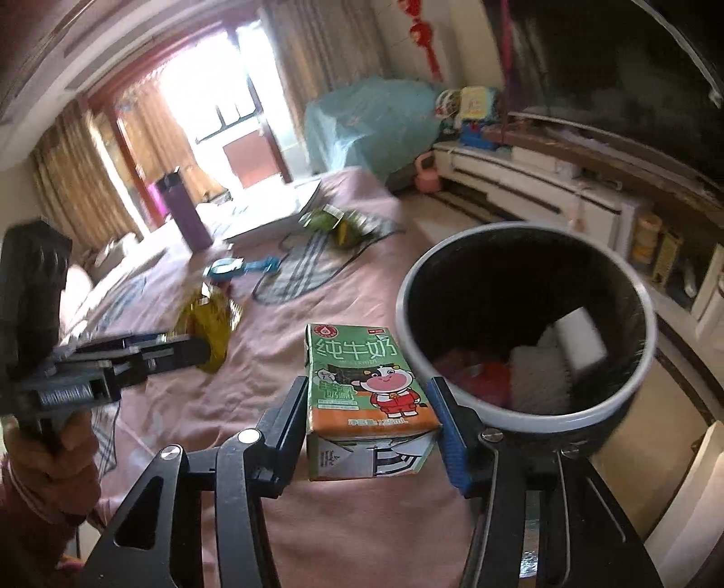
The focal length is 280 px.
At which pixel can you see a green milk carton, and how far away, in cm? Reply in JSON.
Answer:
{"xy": [362, 388], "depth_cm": 10.6}

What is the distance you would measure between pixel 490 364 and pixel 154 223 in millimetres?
2930

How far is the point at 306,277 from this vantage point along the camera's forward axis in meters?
0.31

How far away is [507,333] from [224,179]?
3.95m

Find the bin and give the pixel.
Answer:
(521, 407)

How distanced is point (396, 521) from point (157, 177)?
411.2 centimetres

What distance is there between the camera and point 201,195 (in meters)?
3.07

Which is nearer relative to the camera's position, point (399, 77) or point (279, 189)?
point (279, 189)

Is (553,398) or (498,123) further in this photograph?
(498,123)

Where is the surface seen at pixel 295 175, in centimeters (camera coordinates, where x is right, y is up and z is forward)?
(-67.4, 125.9, 232.7)

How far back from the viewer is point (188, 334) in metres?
0.14

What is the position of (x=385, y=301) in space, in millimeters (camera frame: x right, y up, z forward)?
(14, 8, 224)

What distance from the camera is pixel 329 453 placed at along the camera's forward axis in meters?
0.09

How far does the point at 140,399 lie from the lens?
0.771 feet

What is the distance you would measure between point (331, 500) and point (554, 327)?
210 mm

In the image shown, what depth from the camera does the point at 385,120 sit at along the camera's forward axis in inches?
54.08

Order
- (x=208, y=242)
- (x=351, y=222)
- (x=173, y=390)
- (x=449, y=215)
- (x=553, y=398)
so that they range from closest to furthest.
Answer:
1. (x=553, y=398)
2. (x=173, y=390)
3. (x=351, y=222)
4. (x=208, y=242)
5. (x=449, y=215)

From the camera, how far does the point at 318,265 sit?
0.32 m

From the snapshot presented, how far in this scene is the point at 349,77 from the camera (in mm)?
1787
